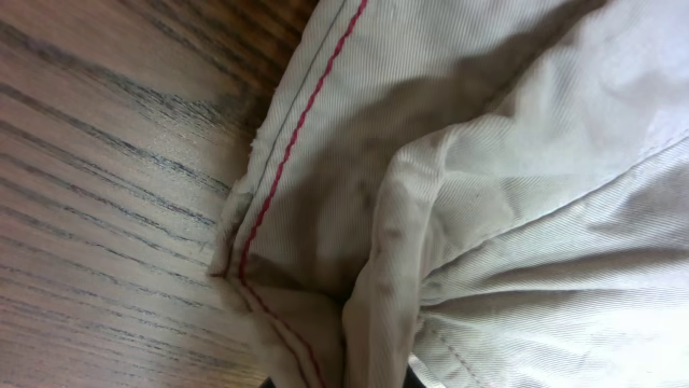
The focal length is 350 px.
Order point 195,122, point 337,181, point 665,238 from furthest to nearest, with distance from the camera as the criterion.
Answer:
1. point 665,238
2. point 337,181
3. point 195,122

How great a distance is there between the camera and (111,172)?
7.2 cm

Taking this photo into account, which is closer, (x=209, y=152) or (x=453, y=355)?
(x=209, y=152)

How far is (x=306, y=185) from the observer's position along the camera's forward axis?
8.7 cm

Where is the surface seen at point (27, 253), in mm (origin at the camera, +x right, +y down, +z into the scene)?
(-74, 14, 80)

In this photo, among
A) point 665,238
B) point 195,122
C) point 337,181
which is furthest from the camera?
point 665,238

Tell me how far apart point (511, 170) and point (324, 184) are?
5.1 centimetres

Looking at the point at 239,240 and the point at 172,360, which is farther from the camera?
the point at 172,360

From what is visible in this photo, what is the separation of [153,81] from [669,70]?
11.9 cm

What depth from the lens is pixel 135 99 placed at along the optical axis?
0.210ft

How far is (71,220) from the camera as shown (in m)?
0.077

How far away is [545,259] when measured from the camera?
113mm

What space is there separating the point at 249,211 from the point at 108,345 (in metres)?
0.062

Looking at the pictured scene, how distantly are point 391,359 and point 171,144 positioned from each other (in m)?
0.059

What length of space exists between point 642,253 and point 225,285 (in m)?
0.133

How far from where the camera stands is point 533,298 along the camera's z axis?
0.118 metres

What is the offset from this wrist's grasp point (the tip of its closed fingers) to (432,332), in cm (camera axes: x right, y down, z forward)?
(2.8, 1.0, 1.5)

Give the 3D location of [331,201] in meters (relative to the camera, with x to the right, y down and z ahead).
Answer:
(-0.004, 0.001, 0.090)

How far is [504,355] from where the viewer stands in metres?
0.124

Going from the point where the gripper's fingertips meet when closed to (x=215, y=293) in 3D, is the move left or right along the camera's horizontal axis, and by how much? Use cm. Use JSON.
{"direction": "left", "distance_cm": 3.3}

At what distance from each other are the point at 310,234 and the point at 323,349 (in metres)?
0.031

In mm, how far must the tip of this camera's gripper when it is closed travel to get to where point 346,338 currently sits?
8

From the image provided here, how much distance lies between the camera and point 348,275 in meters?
0.096

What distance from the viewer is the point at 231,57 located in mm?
62

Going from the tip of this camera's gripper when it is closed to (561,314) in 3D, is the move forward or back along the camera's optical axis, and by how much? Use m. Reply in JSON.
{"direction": "forward", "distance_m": 0.026}

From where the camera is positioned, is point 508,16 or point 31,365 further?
point 31,365

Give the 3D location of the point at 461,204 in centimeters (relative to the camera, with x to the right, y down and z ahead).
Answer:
(3.3, 0.3, 10.0)
